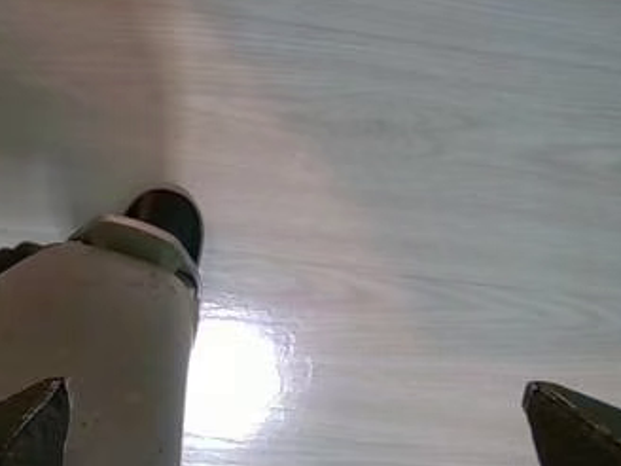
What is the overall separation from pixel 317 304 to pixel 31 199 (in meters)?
0.232

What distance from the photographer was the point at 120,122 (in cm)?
57.0

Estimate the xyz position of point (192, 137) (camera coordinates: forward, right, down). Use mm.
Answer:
(578, -89, -71)

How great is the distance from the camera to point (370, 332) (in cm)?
61.3

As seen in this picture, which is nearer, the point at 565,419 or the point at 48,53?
the point at 565,419

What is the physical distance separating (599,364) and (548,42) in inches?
10.21

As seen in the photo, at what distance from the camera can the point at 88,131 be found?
566mm

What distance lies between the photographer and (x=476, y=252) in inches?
24.46

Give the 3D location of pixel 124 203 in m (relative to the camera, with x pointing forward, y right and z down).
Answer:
(0.574, -0.141, -0.022)

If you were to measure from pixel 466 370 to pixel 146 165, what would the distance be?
0.302 meters

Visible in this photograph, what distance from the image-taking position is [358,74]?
0.597m

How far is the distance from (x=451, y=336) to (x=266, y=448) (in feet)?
0.572

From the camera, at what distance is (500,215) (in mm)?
623

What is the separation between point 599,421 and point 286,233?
19.76 inches

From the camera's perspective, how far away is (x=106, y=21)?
0.565 m

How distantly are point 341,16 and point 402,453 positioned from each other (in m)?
0.348

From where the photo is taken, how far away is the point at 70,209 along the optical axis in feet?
1.854

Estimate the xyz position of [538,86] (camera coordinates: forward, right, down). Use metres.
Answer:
(0.622, 0.174, -0.112)

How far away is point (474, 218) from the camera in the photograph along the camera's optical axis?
619 mm

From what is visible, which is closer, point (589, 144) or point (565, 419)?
point (565, 419)
